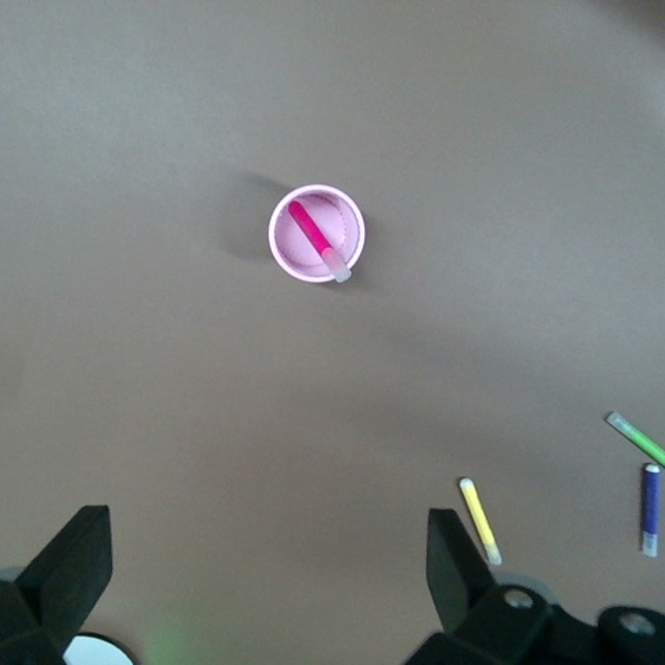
How much should the claw move across and up or down to aim at the pink marker? Tell me briefly.

About 3.6 cm to the right and 10.3 cm up.

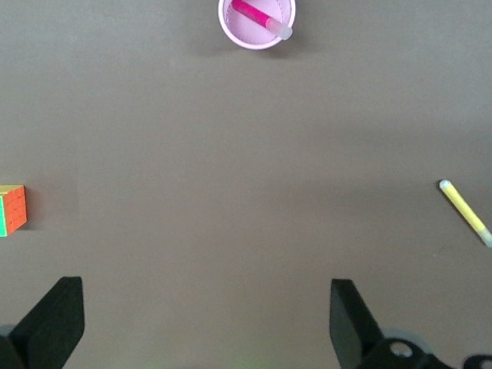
How much should the claw move across and up or down to aim at the pink marker? Tell me briefly.

About 6.3 cm to the right and 16.9 cm up.

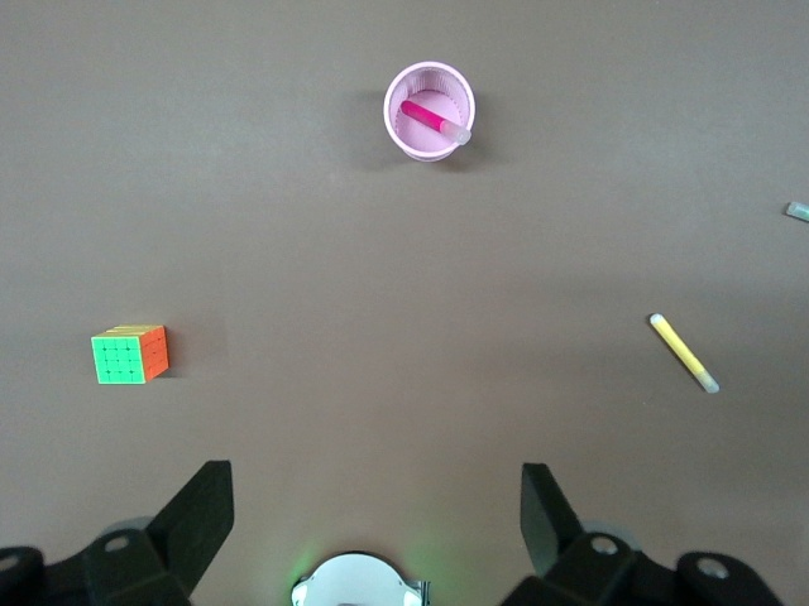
How much should the claw move across and up or down to aim at the pink marker? Tell me briefly.

About 5.4 cm to the right and 20.7 cm up.

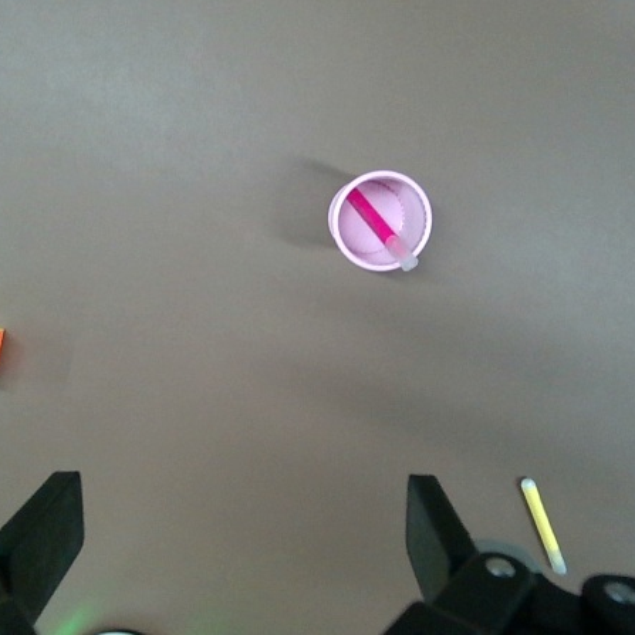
How much should the claw move across and up or down to aim at the pink marker? Tell me briefly.

About 9.5 cm to the right and 11.8 cm up.

